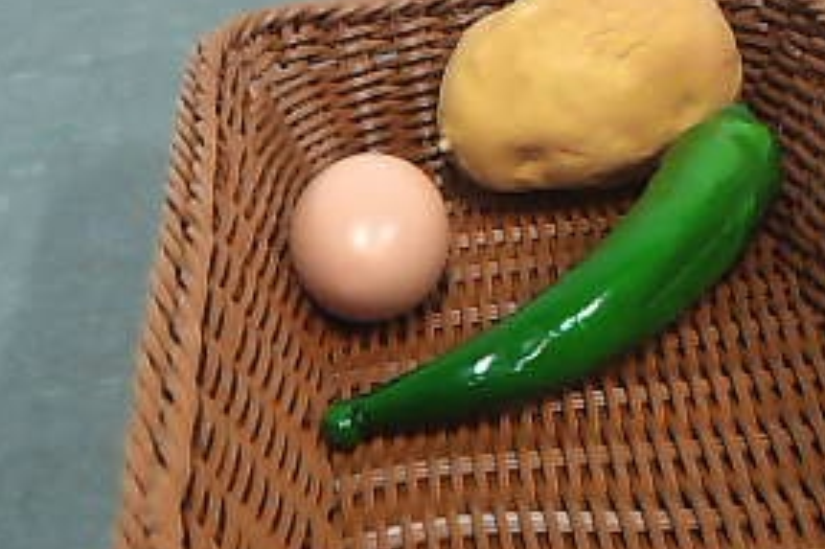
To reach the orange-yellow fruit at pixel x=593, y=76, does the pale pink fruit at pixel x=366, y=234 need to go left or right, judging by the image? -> Right.
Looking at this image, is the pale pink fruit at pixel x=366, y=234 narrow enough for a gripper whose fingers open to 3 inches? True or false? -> True.
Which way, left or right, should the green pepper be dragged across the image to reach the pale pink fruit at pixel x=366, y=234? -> Left.
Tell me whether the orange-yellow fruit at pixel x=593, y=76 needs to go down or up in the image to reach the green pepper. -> Down.
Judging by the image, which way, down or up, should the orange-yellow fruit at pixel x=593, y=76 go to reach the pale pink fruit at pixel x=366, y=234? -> Down.
